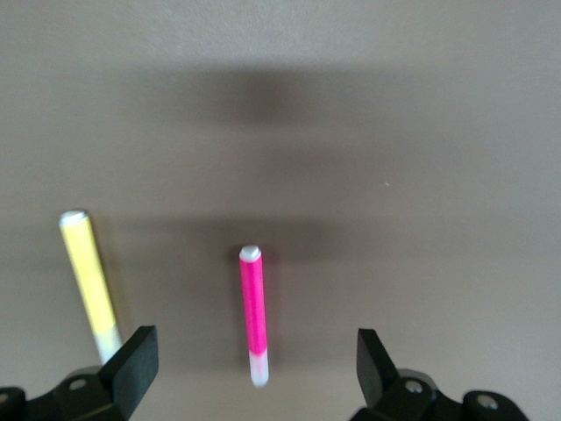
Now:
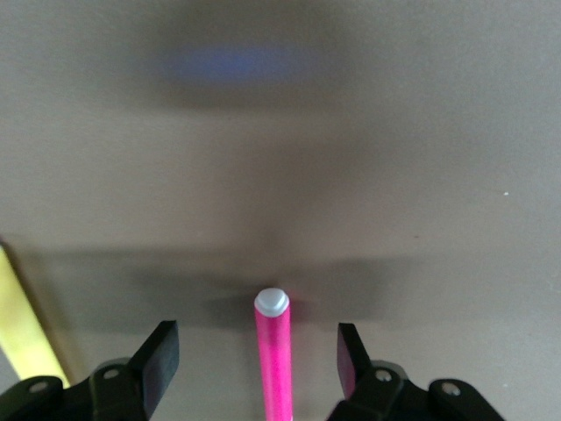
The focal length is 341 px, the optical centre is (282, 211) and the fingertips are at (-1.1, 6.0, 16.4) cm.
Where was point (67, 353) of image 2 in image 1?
[117, 297]
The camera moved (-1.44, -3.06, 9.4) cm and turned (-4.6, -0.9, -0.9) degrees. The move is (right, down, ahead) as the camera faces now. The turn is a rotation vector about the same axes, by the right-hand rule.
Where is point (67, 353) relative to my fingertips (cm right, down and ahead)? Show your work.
Match in image 1: (117, 297)
Lens distortion: small
With the camera's turn undone = (117, 297) rotated by (4.6, 0.9, 0.9) degrees = (125, 265)
Shift in y = 265 - 353 = -88 px
Pixels from centre = 265 - 211 = 54 px
Depth = (focal length * move down - pixels from centre * move ahead) / shift = (341 * (-3.06) - 54 * 9.4) / (-88) = (-1043.46 - 507.6) / (-88) = -1551.06 / (-88) = 17.6 cm
Right of the camera ≈ -11.3 cm
Down from the camera ≈ 7.4 cm
Offset = (right, down, depth) - fingertips = (-11.3, 7.4, 17.6) - (-1.1, 6.0, 16.4) = (-10.2, 1.4, 1.2) cm
Is that point where the fingertips would close? no
